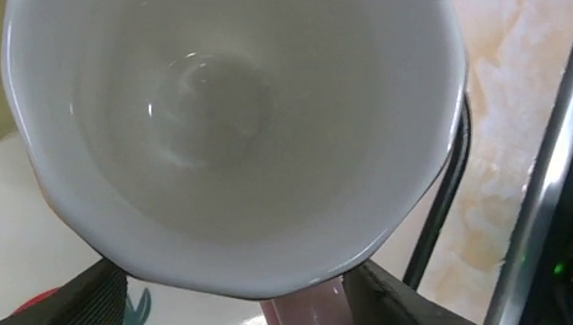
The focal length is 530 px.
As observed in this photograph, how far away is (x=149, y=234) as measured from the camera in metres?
0.086

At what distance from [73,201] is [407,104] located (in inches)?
2.34

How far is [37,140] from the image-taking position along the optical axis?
0.266ft

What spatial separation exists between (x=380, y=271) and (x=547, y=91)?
0.151 m

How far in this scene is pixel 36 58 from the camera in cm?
8.2

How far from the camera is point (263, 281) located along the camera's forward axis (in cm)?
8.7

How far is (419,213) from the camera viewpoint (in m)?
0.219

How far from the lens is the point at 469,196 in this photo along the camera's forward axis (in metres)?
0.230

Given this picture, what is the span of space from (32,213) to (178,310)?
67 millimetres

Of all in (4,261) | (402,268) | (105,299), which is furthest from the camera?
(402,268)

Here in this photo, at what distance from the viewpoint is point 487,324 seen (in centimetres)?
23.2

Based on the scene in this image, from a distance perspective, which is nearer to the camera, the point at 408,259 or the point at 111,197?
the point at 111,197

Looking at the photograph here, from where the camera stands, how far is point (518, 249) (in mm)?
234

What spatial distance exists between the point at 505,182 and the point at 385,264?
0.064m

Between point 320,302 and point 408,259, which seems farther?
point 408,259

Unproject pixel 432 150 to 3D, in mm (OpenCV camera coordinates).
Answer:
(25, -2, 94)

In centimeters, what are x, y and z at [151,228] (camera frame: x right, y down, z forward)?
(-2.3, 1.1, 8.8)

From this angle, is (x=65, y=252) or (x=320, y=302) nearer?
(x=320, y=302)

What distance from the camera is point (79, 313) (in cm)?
9.9

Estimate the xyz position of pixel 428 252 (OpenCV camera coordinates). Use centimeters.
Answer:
(5.6, 3.7, 21.8)

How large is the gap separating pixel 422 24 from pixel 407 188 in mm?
28

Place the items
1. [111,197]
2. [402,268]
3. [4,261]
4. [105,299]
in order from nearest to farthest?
[111,197] < [105,299] < [4,261] < [402,268]

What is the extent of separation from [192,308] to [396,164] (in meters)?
0.133
